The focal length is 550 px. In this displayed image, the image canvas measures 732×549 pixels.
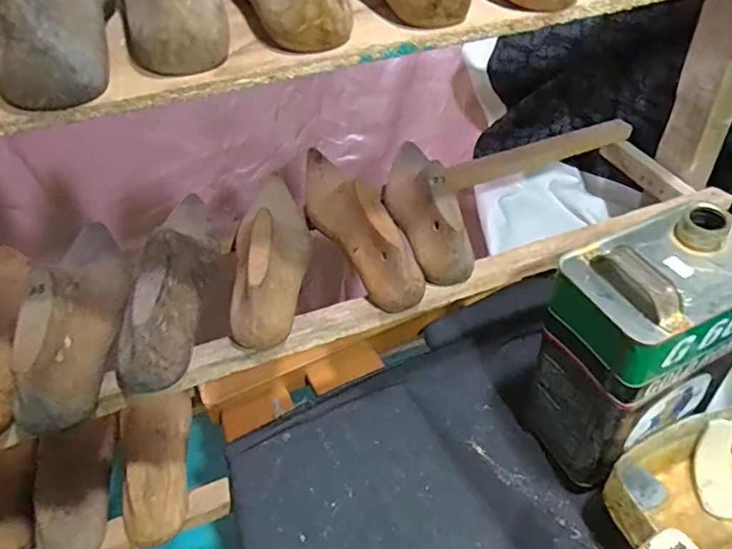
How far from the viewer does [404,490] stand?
1.802 ft

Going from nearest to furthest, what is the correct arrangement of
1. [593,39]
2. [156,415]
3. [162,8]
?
1. [162,8]
2. [156,415]
3. [593,39]

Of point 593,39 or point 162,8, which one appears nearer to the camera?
point 162,8

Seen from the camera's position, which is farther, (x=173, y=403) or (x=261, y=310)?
(x=173, y=403)

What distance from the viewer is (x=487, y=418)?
631 millimetres

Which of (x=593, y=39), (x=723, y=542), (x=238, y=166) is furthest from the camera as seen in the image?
(x=238, y=166)

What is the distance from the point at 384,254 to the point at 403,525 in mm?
266

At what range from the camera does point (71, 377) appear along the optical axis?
407 mm

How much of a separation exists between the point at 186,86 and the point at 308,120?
0.619 metres

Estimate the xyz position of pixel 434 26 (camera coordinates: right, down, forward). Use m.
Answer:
(0.045, -0.161, 0.353)

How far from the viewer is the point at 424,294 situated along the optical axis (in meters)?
0.494

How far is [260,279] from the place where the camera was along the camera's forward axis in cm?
43.4

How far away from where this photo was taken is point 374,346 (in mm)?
683

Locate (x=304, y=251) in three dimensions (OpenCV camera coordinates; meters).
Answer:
(-0.062, -0.023, 0.558)

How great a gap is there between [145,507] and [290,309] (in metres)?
0.233

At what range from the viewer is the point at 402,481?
0.555 m

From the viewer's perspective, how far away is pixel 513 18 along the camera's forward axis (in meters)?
0.357

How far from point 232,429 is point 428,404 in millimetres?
221

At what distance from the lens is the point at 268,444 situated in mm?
597

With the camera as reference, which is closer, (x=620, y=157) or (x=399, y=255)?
(x=399, y=255)

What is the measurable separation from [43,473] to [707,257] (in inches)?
25.74

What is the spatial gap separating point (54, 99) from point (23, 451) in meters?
0.440

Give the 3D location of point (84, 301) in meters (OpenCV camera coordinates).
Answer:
(-0.236, 0.023, 0.473)
